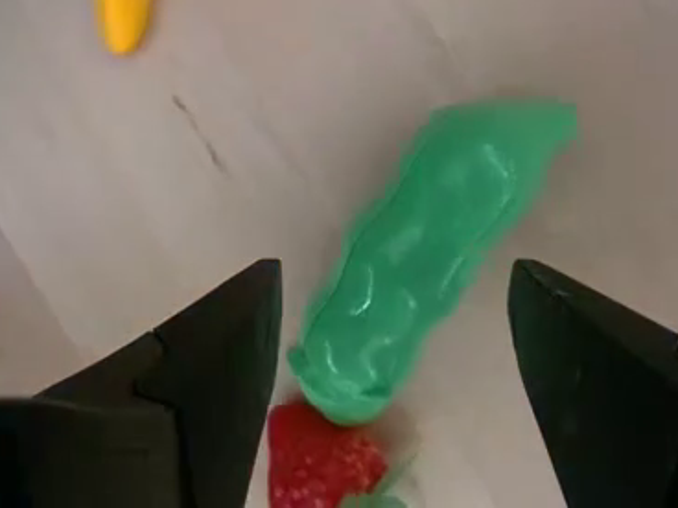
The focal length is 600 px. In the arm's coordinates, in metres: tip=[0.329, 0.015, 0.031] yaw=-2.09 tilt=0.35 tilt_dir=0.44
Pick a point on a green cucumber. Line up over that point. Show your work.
Green cucumber: pixel (424, 260)
Where the gripper would land: (411, 270)
Error right in the image ≈ 0.003 m
Error up in the image ≈ 0.003 m
Image right, in the arm's axes = (cos(yaw), sin(yaw)) = (cos(-2.09), sin(-2.09)) = (-0.496, -0.868)
Image up, in the arm's axes = (-sin(yaw), cos(yaw)) = (0.868, -0.496)
Move = error right * image right + error up * image up = 0.003 * (-0.496, -0.868) + 0.003 * (0.868, -0.496) = (0.001, -0.004) m
Target = tip + move = (0.329, 0.015) + (0.001, -0.004) = (0.330, 0.011) m
Distance to move = sqrt(0.001^2 + (-0.004)^2) = 0.004 m
Lined up already (within 0.02 m)? 0.004 < 0.02, so yes
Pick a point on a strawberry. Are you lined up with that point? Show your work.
Strawberry: pixel (323, 457)
Where the gripper would land: (411, 270)
Error right in the image ≈ -0.021 m
Error up in the image ≈ -0.049 m
Image right, in the arm's axes = (cos(yaw), sin(yaw)) = (cos(-2.09), sin(-2.09)) = (-0.496, -0.868)
Image up, in the arm's axes = (-sin(yaw), cos(yaw)) = (0.868, -0.496)
Move = error right * image right + error up * image up = -0.021 * (-0.496, -0.868) + (-0.049) * (0.868, -0.496) = (-0.032, 0.043) m
Target = tip + move = (0.329, 0.015) + (-0.032, 0.043) = (0.297, 0.058) m
Distance to move = sqrt((-0.032)^2 + 0.043^2) = 0.054 m
Lined up (within 0.02 m)? 0.054 >= 0.02, so no
